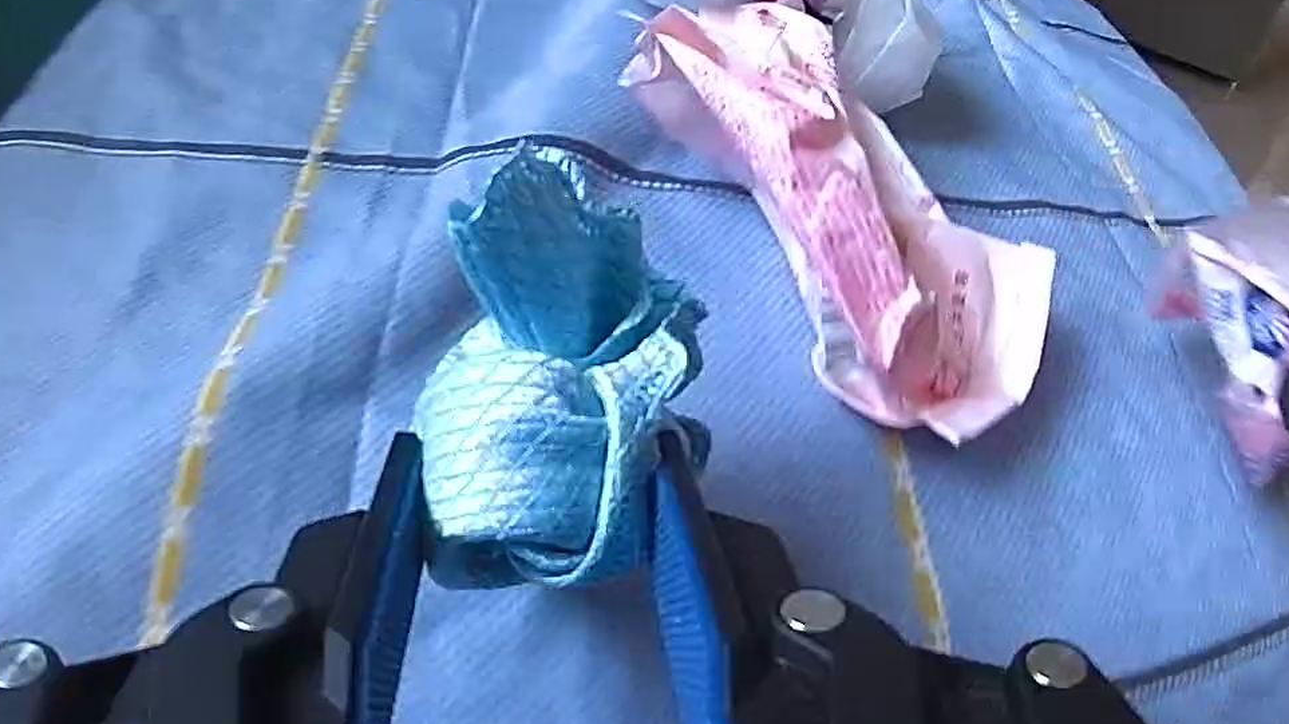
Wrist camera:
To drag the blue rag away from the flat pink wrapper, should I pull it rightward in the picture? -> no
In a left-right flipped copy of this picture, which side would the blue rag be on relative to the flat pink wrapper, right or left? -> right
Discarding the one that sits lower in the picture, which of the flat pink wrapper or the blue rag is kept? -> the flat pink wrapper
